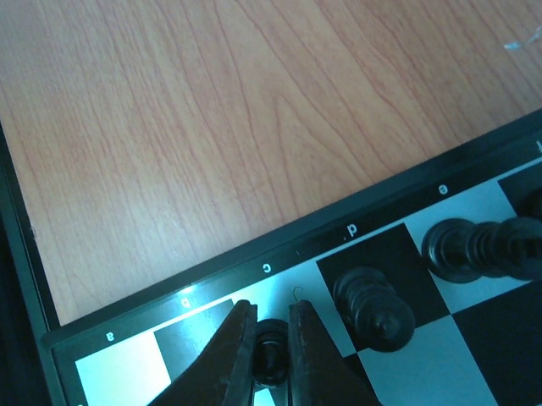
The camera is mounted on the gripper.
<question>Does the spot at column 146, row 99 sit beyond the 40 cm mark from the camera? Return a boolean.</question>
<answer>False</answer>
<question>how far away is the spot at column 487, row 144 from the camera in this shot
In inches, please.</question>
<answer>4.2 in.</answer>
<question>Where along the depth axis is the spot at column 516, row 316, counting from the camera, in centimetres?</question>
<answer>9.9 cm.</answer>
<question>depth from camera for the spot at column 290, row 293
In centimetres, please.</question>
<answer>11.1 cm.</answer>
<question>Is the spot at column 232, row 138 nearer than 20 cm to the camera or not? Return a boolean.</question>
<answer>True</answer>
